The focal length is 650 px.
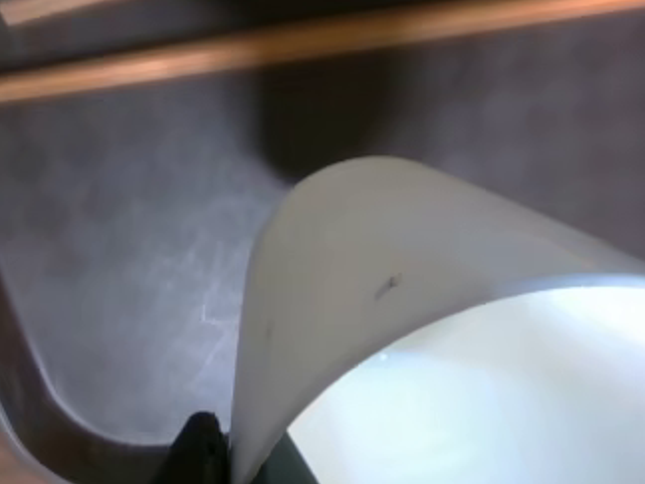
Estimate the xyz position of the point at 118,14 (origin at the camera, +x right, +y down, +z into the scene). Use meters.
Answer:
(-0.056, -0.062, 0.168)

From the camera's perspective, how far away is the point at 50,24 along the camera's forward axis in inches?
6.53

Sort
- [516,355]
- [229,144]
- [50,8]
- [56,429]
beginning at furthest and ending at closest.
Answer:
1. [56,429]
2. [229,144]
3. [50,8]
4. [516,355]

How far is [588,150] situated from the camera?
0.208 metres

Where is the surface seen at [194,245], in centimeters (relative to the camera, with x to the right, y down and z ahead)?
(-4.0, 0.1, 19.8)

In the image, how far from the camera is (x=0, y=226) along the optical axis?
18.5 centimetres

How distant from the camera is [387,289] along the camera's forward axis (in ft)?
0.266

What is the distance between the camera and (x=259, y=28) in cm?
17.7

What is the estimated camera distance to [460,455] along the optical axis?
133 millimetres

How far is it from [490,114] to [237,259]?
0.087 metres

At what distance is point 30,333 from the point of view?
20.1 centimetres

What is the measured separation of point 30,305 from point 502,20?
165mm

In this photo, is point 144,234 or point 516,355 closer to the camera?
point 516,355

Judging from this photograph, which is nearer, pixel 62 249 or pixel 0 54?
pixel 0 54

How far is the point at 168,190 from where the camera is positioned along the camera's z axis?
190 millimetres

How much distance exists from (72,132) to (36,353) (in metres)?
0.076

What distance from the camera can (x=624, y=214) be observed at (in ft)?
0.717

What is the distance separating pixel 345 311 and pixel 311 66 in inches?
4.58

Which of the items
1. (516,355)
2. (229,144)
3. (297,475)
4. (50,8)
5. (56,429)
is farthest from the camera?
(56,429)

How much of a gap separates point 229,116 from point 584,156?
10.9 centimetres

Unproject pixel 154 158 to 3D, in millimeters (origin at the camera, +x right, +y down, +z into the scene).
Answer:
(-50, -25, 185)

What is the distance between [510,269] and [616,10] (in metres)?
0.148

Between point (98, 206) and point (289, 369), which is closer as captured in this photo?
point (289, 369)
